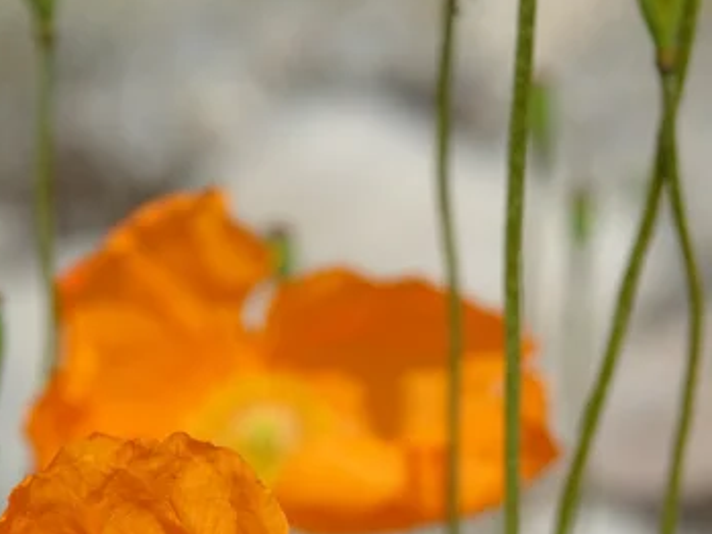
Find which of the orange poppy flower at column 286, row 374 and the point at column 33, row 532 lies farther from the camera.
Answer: The orange poppy flower at column 286, row 374
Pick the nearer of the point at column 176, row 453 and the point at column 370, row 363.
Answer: The point at column 176, row 453
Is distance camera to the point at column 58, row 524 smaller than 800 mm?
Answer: Yep
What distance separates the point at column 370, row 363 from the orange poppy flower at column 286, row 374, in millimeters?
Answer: 23 mm
